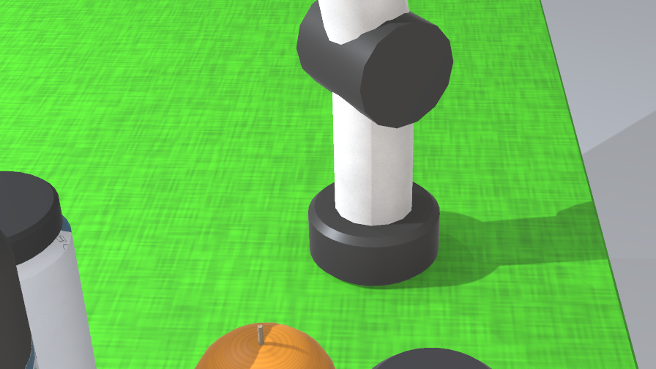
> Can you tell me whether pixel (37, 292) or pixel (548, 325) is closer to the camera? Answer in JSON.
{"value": "pixel (37, 292)"}
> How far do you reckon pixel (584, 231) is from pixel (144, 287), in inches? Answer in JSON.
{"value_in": 11.0}
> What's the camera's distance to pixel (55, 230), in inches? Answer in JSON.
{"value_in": 18.2}
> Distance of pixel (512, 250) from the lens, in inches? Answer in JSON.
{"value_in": 26.1}
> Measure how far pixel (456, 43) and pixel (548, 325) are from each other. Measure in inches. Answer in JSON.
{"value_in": 15.5}
